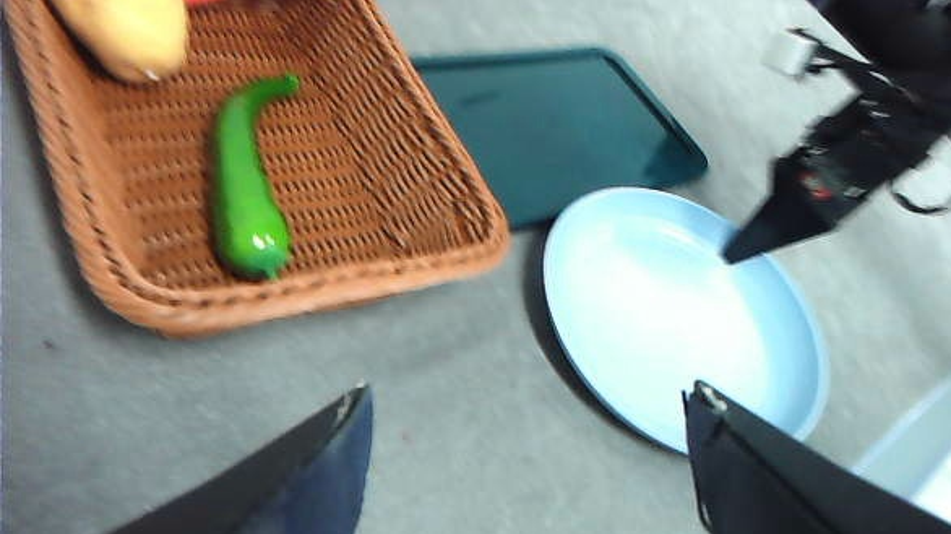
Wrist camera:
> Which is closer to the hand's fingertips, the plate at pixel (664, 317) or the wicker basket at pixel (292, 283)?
the wicker basket
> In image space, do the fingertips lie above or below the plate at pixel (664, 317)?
below
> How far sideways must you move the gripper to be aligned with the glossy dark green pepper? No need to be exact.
left: 0.14 m
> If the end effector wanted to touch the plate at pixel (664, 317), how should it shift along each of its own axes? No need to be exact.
right: 0.09 m; down: 0.14 m; forward: 0.34 m
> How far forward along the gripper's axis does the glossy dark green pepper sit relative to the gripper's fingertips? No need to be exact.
~0.23 m
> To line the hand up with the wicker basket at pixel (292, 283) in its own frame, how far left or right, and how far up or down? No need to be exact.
left: 0.10 m; down: 0.04 m
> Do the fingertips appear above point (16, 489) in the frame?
yes
